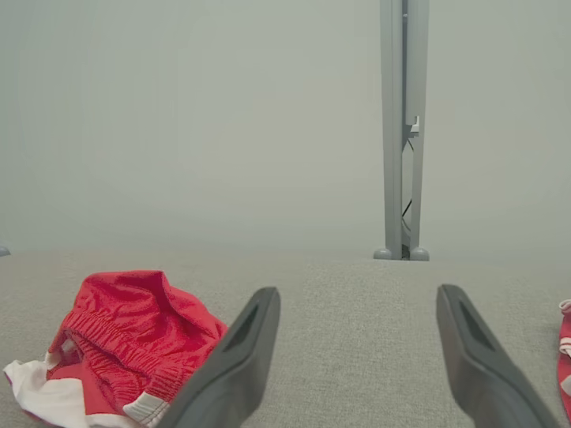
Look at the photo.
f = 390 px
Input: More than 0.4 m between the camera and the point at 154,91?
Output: Yes
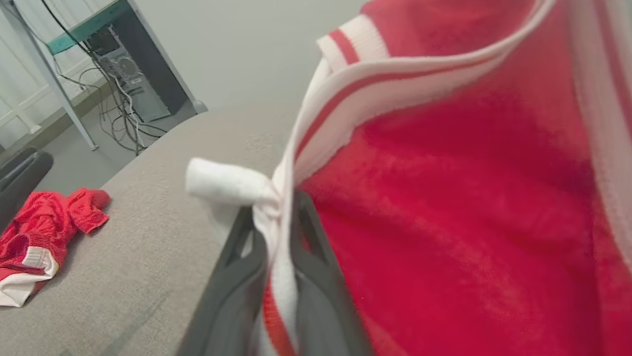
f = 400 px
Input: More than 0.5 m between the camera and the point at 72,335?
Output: No
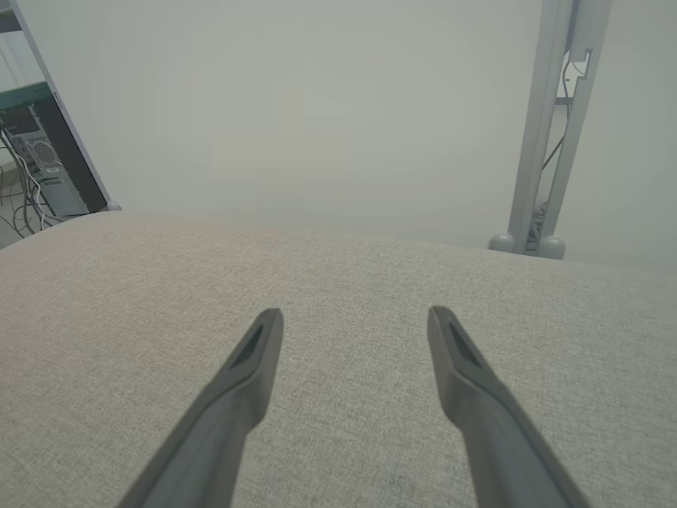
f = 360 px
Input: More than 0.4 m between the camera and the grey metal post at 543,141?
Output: Yes
